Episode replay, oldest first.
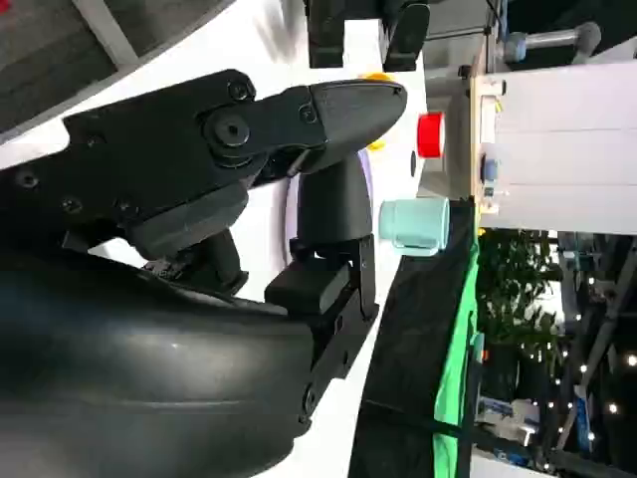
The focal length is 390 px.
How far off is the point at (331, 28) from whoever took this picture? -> The depth is 28.5 cm.
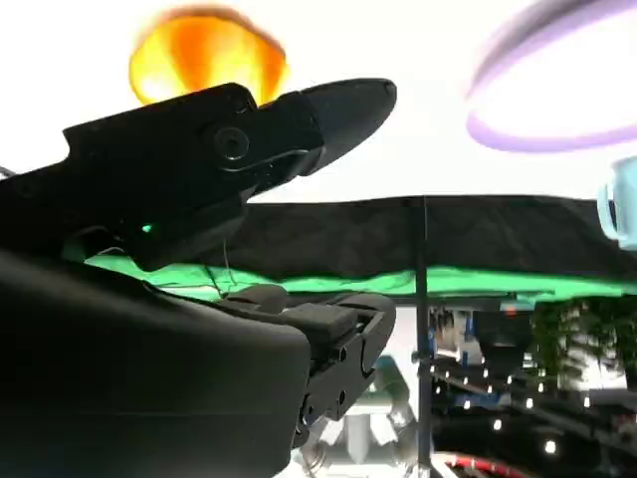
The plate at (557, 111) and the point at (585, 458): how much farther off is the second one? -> That's about 393.6 cm.
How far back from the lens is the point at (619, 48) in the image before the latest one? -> It's about 202.7 cm away.
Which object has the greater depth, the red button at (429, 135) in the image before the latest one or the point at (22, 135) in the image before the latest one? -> The red button at (429, 135) in the image before the latest one lies farther out.
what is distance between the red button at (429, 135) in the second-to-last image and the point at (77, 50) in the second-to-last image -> 82.5 cm
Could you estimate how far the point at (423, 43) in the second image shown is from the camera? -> Its depth is about 25.1 cm.
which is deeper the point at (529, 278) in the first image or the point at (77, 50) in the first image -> I think the point at (529, 278) in the first image.
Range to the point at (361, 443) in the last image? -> Estimated at 161.8 cm.
